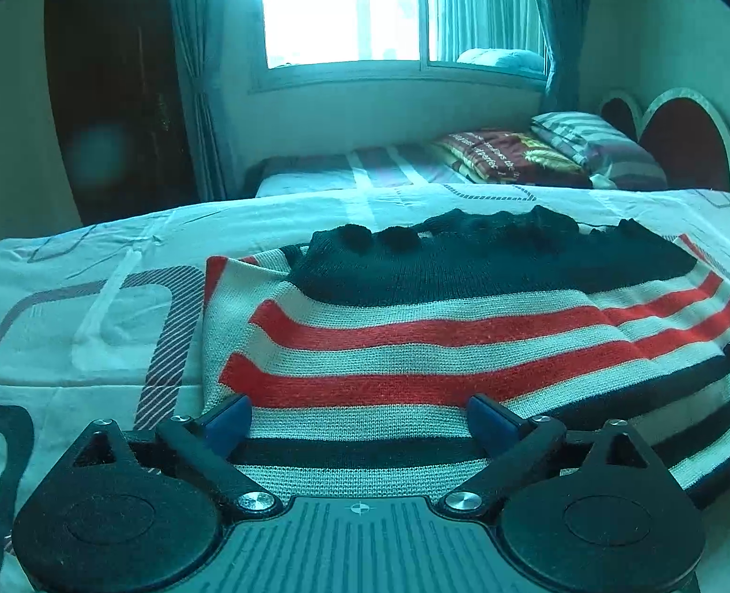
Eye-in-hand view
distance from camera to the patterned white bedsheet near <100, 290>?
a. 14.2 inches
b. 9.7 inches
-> b
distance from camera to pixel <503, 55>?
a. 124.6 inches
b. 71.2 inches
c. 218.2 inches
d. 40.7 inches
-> b
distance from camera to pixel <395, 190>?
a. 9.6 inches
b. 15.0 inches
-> b
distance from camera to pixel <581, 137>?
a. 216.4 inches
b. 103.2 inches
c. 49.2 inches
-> c
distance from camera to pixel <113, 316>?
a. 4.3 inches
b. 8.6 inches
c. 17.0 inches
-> b
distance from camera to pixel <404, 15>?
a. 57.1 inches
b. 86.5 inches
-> a
